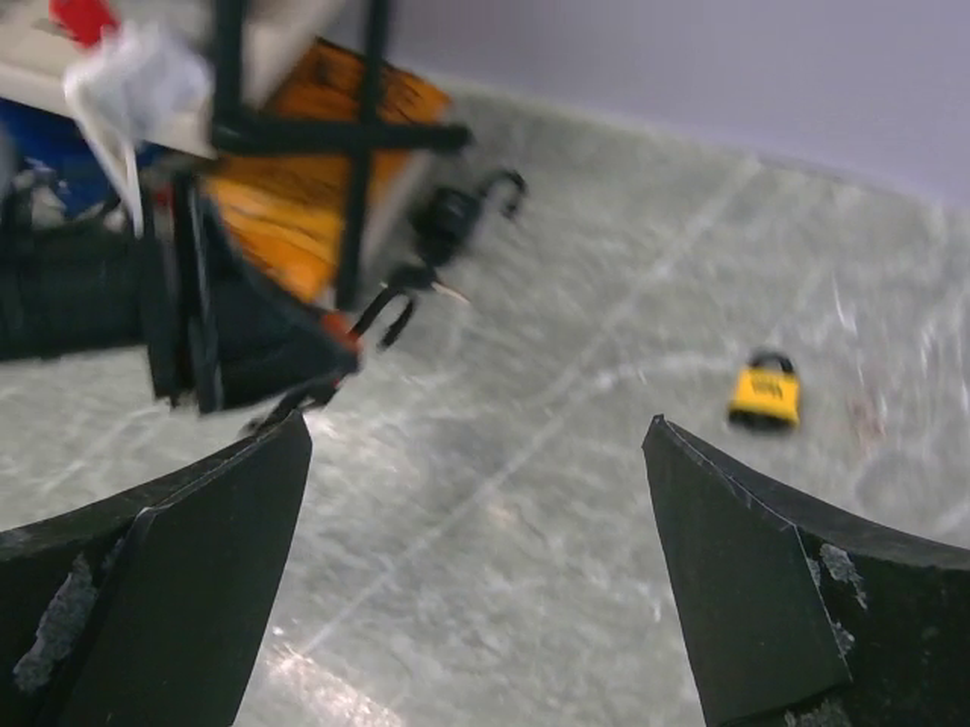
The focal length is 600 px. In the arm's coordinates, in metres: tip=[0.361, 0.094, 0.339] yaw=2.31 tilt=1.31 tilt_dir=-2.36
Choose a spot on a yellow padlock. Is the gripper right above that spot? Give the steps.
Yellow padlock: pixel (766, 394)
Spot straight below the gripper: (569, 567)
Error right in the image: about 0.157 m
Error up in the image: about 0.120 m
Image right, in the arm's axes = (cos(yaw), sin(yaw)) = (cos(2.31), sin(2.31)) = (-0.674, 0.739)
Image up, in the arm's axes = (-sin(yaw), cos(yaw)) = (-0.739, -0.674)
Move = error right * image right + error up * image up = 0.157 * (-0.674, 0.739) + 0.120 * (-0.739, -0.674) = (-0.194, 0.035) m
Target = tip + move = (0.361, 0.094) + (-0.194, 0.035) = (0.167, 0.129) m
Length of the move = sqrt((-0.194)^2 + 0.035^2) = 0.197 m
Lined up (within 0.02 m)? 0.197 >= 0.02, so no
